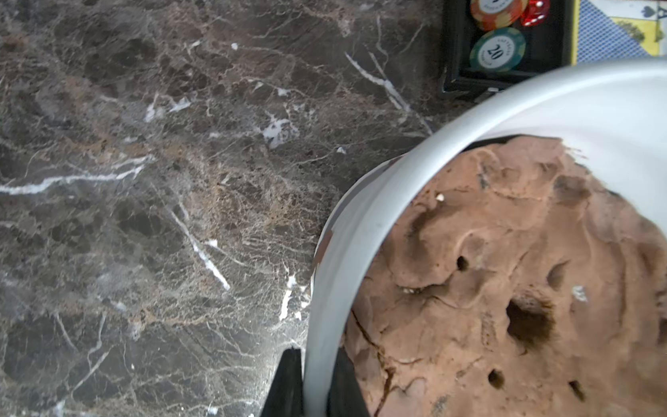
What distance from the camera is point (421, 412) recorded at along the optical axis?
0.362 feet

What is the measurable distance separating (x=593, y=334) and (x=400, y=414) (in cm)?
8.8

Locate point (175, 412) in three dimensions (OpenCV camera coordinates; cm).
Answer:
(-14.2, 17.1, 23.2)

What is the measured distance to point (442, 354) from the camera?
111 millimetres

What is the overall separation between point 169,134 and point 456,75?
256 mm

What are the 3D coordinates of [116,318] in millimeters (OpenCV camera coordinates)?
(-197, 93, 231)

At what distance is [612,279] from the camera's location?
12.4 centimetres

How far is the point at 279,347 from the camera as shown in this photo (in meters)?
0.241

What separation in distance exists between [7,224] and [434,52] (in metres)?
0.423

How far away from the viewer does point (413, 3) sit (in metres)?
0.261

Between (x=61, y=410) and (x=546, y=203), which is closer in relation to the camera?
(x=546, y=203)

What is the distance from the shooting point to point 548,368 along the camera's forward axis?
11.8 centimetres

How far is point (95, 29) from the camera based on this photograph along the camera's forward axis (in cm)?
23.9

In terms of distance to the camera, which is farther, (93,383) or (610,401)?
(93,383)

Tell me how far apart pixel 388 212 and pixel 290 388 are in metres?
0.052

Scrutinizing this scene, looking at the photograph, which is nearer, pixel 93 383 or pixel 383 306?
pixel 383 306

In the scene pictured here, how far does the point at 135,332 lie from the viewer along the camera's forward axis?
23.2cm

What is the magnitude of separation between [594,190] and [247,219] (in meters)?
0.228

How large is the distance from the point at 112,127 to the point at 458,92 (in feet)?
1.038

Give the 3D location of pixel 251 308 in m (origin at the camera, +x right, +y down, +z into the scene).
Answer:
(-0.075, 0.085, 0.240)

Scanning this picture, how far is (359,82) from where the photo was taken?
0.836 ft
